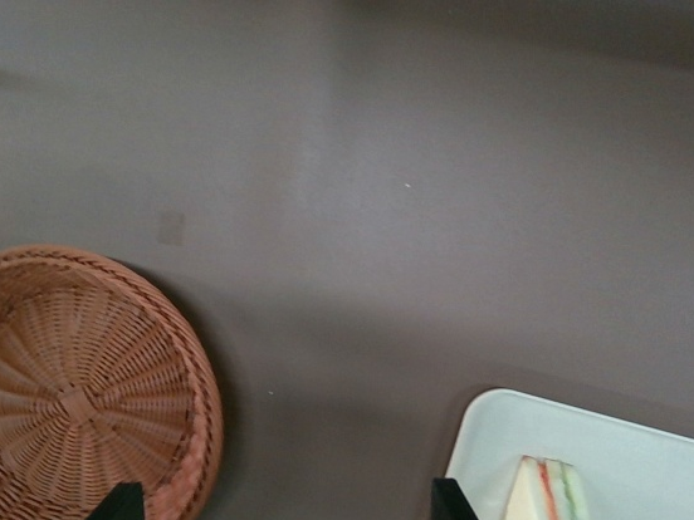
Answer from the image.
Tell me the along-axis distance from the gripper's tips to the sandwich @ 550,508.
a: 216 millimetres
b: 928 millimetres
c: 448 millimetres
a
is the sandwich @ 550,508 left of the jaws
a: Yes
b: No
b
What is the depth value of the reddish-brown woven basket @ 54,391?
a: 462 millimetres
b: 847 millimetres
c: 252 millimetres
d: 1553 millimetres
a
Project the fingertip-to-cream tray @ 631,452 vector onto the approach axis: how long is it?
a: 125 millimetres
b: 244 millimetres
b
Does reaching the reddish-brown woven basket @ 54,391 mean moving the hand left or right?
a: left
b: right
a
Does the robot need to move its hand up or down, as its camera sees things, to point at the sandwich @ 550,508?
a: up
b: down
b
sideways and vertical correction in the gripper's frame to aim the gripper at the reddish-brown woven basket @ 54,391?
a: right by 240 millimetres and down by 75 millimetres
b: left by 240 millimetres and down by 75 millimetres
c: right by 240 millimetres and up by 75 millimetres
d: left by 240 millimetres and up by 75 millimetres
b
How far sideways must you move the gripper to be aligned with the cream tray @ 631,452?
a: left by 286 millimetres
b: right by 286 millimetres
b
